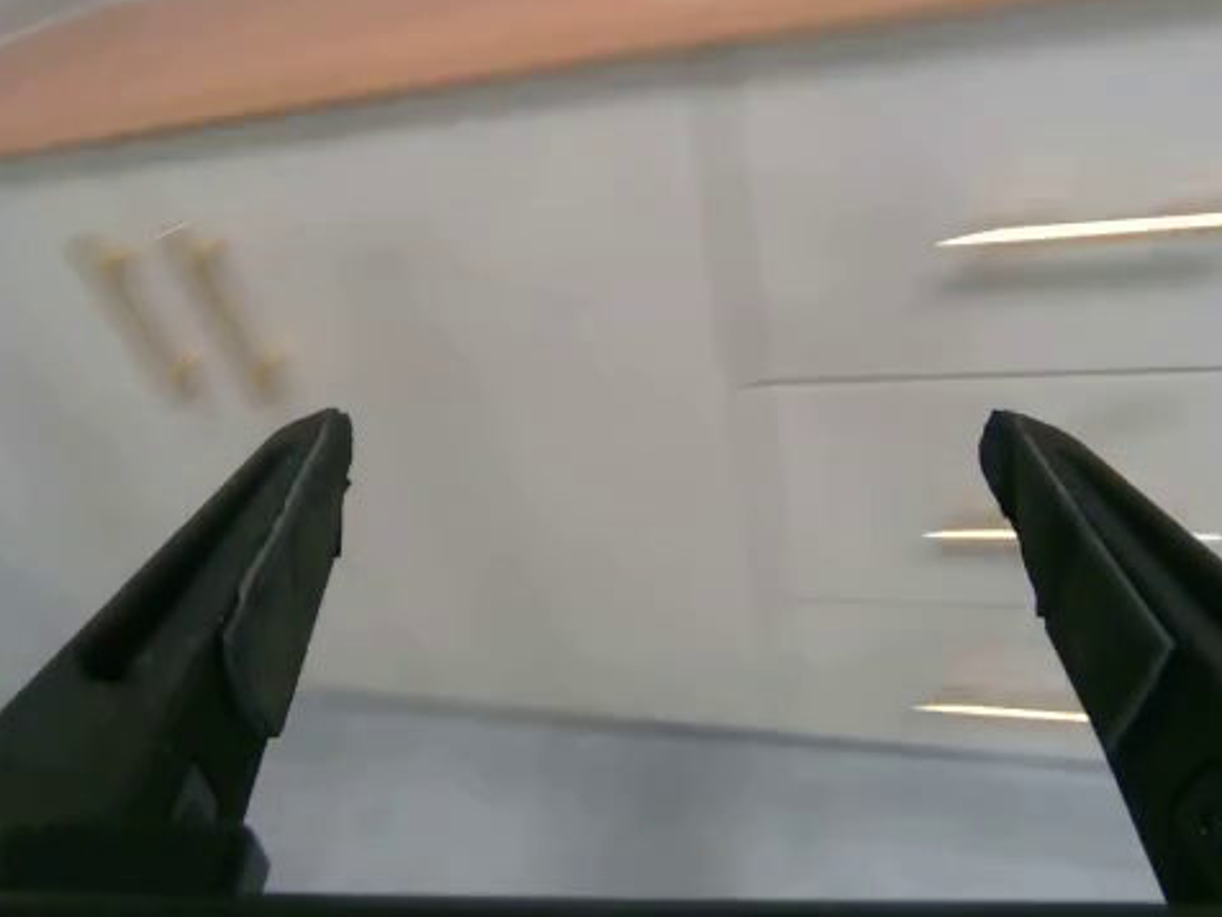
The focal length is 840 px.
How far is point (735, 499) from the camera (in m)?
0.646
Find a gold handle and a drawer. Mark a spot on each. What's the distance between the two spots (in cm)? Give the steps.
Gold handle: pixel (103, 260), depth ≈ 60.9 cm
Drawer: pixel (1130, 106), depth ≈ 41.6 cm
Difference across the image ≈ 62.9 cm
Depth difference = 60.9 - 41.6 = 19.3 cm
Straight-line distance = √(difference across the image² + depth difference²) = √(62.9² + 19.3²) = 65.8 cm
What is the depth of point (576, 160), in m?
0.493
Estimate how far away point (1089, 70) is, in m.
0.409
